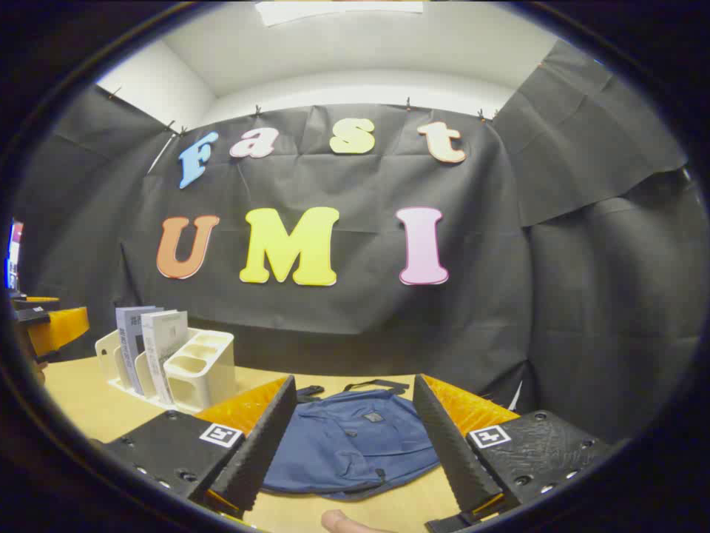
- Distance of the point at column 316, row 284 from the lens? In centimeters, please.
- approximately 77.6 centimeters
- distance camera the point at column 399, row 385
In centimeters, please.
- approximately 66.3 centimeters
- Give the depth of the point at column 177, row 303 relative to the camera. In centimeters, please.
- approximately 76.0 centimeters
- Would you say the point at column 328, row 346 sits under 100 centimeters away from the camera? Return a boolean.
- true
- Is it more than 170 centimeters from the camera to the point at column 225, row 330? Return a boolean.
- false
